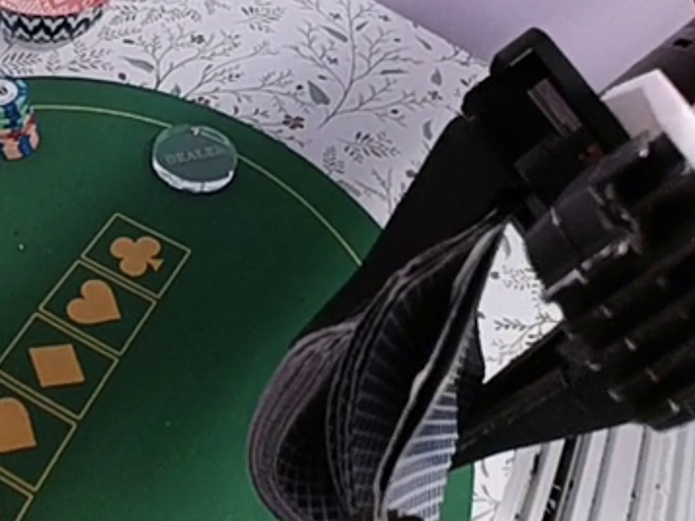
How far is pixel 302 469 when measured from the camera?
0.13 metres

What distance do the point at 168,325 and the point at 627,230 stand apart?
0.33 m

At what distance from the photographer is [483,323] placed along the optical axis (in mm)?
451

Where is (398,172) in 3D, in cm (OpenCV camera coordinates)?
(4.1, -7.1, 52.7)

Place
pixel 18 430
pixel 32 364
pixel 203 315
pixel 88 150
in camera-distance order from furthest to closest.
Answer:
pixel 88 150 → pixel 203 315 → pixel 32 364 → pixel 18 430

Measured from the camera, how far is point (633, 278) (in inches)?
2.87

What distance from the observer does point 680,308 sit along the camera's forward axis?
0.07 meters

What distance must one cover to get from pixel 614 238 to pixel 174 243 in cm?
36.2

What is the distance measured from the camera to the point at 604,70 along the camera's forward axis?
27.65 inches

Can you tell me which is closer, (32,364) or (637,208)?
(637,208)

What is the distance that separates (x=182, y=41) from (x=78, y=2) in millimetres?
99

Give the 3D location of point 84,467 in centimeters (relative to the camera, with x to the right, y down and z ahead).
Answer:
(-13.0, 10.4, 30.2)

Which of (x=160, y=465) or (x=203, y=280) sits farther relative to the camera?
(x=203, y=280)

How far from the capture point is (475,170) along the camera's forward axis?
0.15 m

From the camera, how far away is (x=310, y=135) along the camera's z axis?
20.45 inches

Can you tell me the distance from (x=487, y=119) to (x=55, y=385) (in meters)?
0.27

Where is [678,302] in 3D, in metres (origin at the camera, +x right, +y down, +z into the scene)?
(0.038, 0.005, 0.071)

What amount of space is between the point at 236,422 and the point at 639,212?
0.985 feet

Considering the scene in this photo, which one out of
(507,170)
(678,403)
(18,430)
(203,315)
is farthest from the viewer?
(203,315)

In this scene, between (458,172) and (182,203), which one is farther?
(182,203)

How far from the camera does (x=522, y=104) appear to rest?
15.6 centimetres

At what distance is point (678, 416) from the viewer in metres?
0.07

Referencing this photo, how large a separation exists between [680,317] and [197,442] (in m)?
0.30
